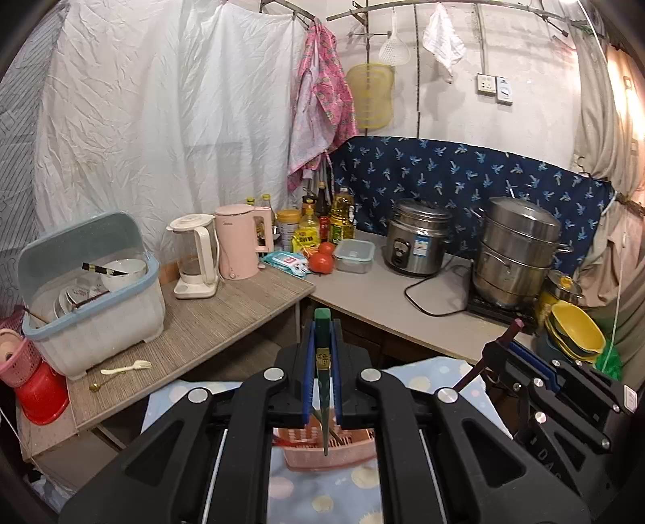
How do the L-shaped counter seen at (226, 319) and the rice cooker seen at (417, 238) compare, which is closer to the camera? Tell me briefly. The nearer one is the L-shaped counter.
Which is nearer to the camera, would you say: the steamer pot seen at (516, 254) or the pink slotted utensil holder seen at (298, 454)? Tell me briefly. That would be the pink slotted utensil holder.
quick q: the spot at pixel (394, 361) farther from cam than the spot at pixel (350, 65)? No
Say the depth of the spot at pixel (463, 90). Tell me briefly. 80.7 cm, roughly.
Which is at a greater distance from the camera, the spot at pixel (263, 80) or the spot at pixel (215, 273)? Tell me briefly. The spot at pixel (263, 80) is deeper.
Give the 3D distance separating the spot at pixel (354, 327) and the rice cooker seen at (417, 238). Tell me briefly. Just about 40.1 cm.
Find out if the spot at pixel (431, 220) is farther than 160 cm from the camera No
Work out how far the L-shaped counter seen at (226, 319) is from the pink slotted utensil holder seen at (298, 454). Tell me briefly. Roughly 43.2 cm in a straight line.
